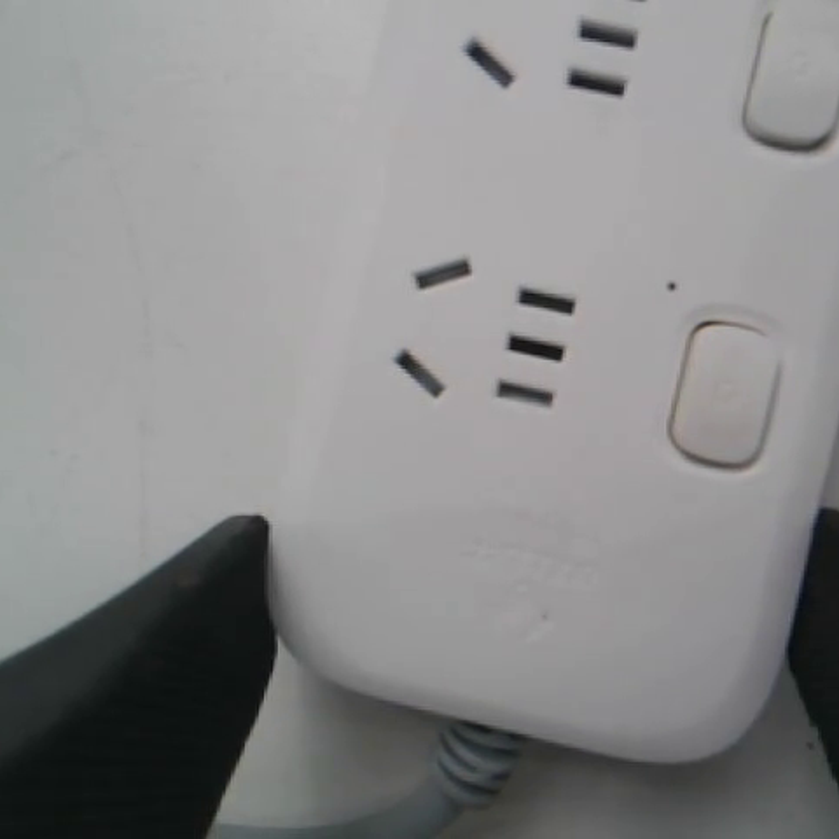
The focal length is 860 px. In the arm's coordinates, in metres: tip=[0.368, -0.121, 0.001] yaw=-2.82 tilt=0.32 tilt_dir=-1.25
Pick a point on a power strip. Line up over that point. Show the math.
Power strip: pixel (547, 526)
Where the gripper would land: (538, 610)
Offset right in the picture ≈ 0.001 m
Offset up in the picture ≈ 0.015 m
Picture right, in the arm's axes = (cos(yaw), sin(yaw)) = (cos(-2.82), sin(-2.82)) = (-0.949, -0.316)
Picture up, in the arm's axes = (-sin(yaw), cos(yaw)) = (0.316, -0.949)
Move = offset right * picture right + offset up * picture up = 0.001 * (-0.949, -0.316) + 0.015 * (0.316, -0.949) = (0.004, -0.015) m
New position = tip + move = (0.368, -0.121) + (0.004, -0.015) = (0.372, -0.136) m
Distance to move = sqrt(0.004^2 + (-0.015)^2) = 0.016 m
Lined up before moving (within 0.02 m)? 0.016 < 0.02, so yes
